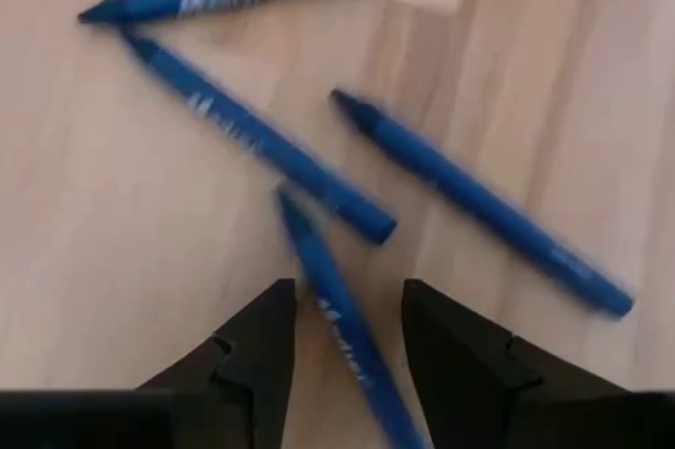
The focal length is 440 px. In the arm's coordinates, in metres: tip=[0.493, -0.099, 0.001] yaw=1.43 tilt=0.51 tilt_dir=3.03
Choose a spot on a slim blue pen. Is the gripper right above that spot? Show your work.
Slim blue pen: at (339, 309)
Where the gripper would land: (353, 295)
Offset right in the image ≈ -0.004 m
Offset up in the image ≈ -0.003 m
Image right, in the arm's axes = (cos(yaw), sin(yaw)) = (cos(1.43), sin(1.43)) = (0.140, 0.990)
Image up, in the arm's axes = (-sin(yaw), cos(yaw)) = (-0.990, 0.140)
Move = offset right × image right + offset up × image up = -0.004 × (0.140, 0.990) + (-0.003) × (-0.990, 0.140) = (0.002, -0.004) m
New position = tip + move = (0.493, -0.099) + (0.002, -0.004) = (0.495, -0.103) m
Distance to move = √(0.002² + (-0.004)²) = 0.004 m
Lined up (within 0.02 m)? 0.004 < 0.02, so yes
